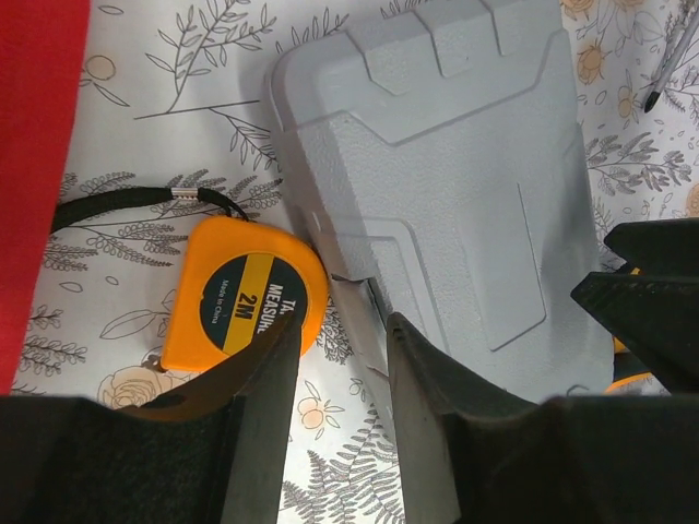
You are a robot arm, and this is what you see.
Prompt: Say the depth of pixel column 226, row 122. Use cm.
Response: 16.1

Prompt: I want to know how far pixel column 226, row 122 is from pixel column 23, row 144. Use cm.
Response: 6.5

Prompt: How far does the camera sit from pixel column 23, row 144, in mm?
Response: 132

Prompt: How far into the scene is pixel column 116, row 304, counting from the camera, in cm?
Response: 15.9

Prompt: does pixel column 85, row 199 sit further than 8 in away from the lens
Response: no

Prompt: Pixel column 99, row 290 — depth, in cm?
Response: 15.6

